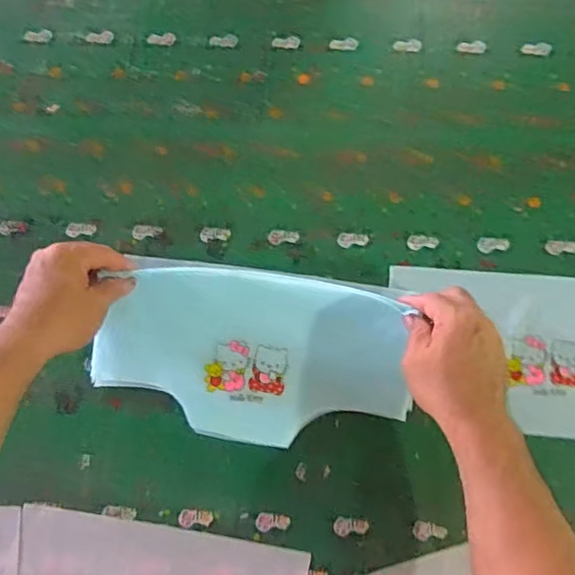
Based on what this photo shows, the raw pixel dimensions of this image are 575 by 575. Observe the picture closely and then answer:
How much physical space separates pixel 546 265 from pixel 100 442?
0.515 metres

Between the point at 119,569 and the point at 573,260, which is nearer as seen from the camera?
the point at 119,569

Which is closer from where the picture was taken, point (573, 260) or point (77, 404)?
point (77, 404)

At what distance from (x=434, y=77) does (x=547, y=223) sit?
0.221 metres

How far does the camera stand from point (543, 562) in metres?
0.399

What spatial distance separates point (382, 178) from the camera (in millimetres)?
682

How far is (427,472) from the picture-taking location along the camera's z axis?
570mm

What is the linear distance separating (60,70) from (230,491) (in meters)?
0.541

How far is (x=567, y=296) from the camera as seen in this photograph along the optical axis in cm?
64.0

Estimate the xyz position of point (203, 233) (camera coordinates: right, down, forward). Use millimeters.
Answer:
(-96, -59, 649)

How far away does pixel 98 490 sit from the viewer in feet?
1.795

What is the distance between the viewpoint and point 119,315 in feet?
1.921

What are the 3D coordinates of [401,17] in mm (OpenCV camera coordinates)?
(138, -330, 757)

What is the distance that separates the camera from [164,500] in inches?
21.50

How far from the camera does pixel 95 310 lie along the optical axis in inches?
20.47

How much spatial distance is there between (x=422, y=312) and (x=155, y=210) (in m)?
0.319

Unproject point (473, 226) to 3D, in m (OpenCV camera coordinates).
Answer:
(0.206, -0.066, 0.665)

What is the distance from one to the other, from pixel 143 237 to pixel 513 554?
473 mm

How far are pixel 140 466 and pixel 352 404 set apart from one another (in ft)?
0.733

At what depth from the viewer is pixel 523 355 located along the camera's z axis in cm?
61.3

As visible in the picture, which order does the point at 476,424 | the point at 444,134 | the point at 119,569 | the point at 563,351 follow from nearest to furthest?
the point at 476,424 → the point at 119,569 → the point at 563,351 → the point at 444,134

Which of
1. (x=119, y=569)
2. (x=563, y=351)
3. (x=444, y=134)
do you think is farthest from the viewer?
(x=444, y=134)

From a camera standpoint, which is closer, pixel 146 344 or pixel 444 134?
pixel 146 344
